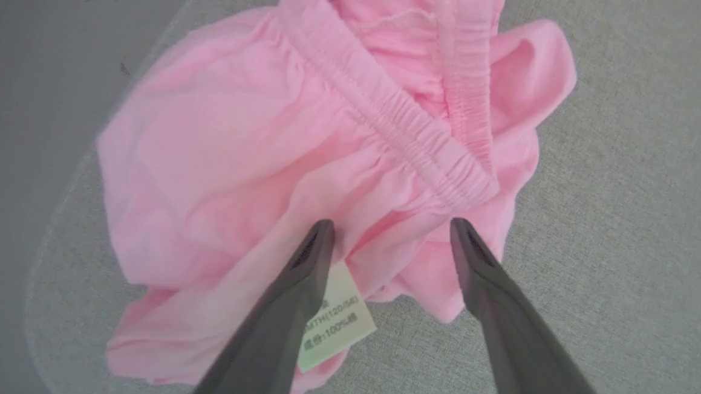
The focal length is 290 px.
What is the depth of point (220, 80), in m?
0.110
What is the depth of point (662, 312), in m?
0.176
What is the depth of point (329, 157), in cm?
11.7
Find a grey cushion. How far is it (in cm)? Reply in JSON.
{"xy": [636, 260], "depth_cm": 17.4}
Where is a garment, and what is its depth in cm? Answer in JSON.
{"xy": [348, 110], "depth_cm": 11.7}
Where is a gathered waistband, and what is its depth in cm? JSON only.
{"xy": [447, 155], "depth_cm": 11.6}
